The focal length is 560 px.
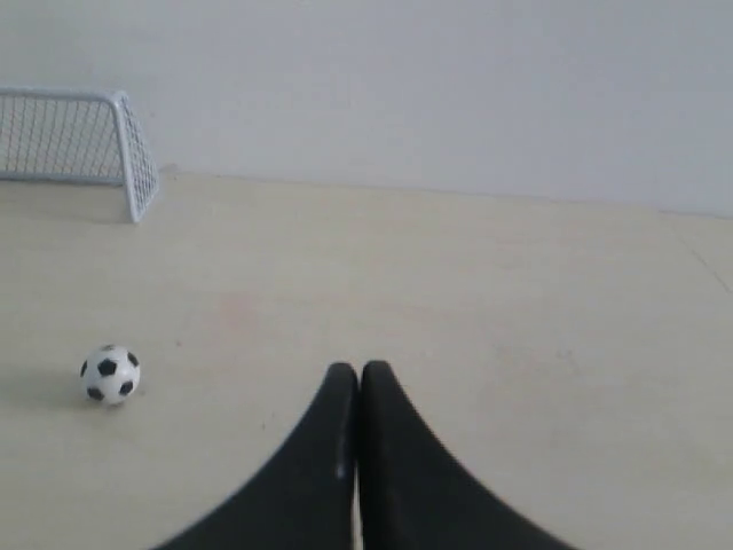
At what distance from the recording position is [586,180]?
683mm

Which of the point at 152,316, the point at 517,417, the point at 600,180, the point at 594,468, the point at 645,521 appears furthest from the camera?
the point at 600,180

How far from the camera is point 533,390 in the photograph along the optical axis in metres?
0.41

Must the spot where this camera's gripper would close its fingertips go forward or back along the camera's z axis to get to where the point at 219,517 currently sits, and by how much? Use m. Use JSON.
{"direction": "back", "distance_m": 0.056}

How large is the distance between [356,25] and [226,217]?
24.5 cm

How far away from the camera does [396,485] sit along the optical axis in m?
0.07

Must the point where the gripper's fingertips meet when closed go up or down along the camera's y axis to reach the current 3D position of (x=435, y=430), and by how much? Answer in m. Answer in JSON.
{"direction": "down", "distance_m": 0.086}

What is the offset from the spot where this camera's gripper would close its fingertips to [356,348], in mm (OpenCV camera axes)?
(-6, 43, 319)

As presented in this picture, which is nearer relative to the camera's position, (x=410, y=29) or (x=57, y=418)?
(x=57, y=418)

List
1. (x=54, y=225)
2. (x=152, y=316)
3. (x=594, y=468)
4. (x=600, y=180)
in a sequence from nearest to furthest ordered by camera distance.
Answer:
(x=594, y=468)
(x=152, y=316)
(x=54, y=225)
(x=600, y=180)

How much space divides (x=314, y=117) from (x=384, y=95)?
0.277 feet

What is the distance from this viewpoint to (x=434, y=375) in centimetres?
42.0

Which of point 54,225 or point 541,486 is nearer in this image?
point 541,486

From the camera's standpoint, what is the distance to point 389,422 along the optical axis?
90 millimetres

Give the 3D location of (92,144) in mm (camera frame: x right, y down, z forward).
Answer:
(-309, -122, 646)

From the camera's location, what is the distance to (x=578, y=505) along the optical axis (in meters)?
0.33

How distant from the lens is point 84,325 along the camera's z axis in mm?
438

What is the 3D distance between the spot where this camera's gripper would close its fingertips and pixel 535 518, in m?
0.26

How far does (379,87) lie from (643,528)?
0.48m

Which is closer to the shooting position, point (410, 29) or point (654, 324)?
point (654, 324)

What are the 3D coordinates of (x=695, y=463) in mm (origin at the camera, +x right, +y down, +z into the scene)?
(214, 136, 368)

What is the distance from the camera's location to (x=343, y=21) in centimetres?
59.3

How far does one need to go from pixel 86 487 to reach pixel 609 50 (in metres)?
0.61

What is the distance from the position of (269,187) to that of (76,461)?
40.6 cm

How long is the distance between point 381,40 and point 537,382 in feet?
1.26

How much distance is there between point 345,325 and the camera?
463mm

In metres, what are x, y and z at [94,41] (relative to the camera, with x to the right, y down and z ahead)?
(-0.293, -0.228, 0.617)
